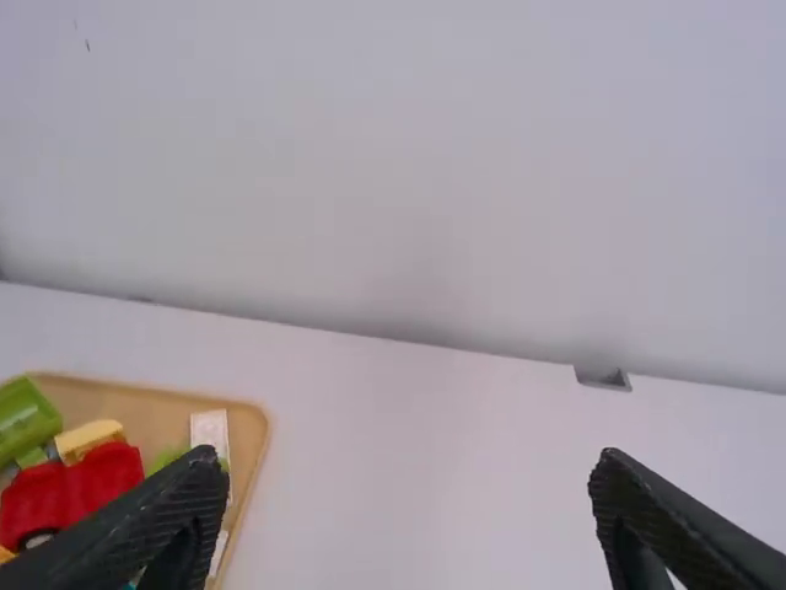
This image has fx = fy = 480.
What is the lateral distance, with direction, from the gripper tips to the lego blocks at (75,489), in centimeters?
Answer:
It comes to 25.4 cm to the left.
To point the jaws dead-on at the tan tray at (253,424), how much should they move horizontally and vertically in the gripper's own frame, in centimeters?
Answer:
The gripper should go 14.5 cm to the left and 23.8 cm down.
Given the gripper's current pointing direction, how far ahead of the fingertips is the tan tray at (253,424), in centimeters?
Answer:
29.1 cm along the approach axis.
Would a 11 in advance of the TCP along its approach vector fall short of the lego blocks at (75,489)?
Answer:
nope
